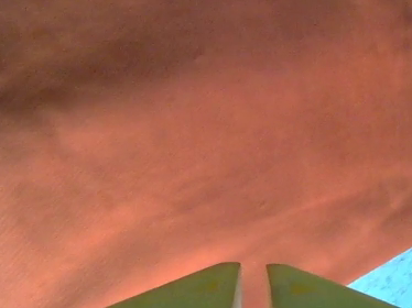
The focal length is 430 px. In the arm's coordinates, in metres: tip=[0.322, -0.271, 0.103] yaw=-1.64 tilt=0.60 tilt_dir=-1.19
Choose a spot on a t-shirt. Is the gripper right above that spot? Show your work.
T-shirt: at (170, 64)
Going straight down, the gripper lands at: (149, 187)
Offset right in the picture: about 0.011 m
Offset up in the picture: about 0.043 m
Picture right, in the arm's axes = (cos(yaw), sin(yaw)) = (cos(-1.64), sin(-1.64)) = (-0.069, -0.998)
Picture up, in the arm's axes = (-sin(yaw), cos(yaw)) = (0.998, -0.069)
Move = offset right * picture right + offset up * picture up = 0.011 * (-0.069, -0.998) + 0.043 * (0.998, -0.069) = (0.042, -0.014) m
New position = tip + move = (0.322, -0.271) + (0.042, -0.014) = (0.364, -0.285) m
Length of the move = sqrt(0.042^2 + (-0.014)^2) = 0.044 m
Lined up (within 0.02 m)? 0.044 >= 0.02, so no
